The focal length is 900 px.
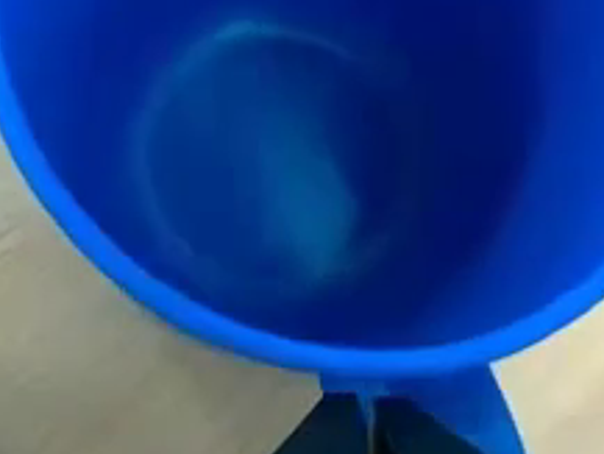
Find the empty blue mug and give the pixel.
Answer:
[335,45]

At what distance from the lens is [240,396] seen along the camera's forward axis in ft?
0.590

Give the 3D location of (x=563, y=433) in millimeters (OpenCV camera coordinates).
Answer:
(100, 79, 342)

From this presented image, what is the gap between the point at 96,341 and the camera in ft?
0.580

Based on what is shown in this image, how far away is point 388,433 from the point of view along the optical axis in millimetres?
91

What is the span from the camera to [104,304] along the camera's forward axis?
0.178 metres

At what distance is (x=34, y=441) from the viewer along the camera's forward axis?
0.565 ft

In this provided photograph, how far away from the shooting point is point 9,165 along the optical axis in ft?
0.591

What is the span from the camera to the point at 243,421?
17.9 cm

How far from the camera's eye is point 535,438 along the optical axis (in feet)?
1.114
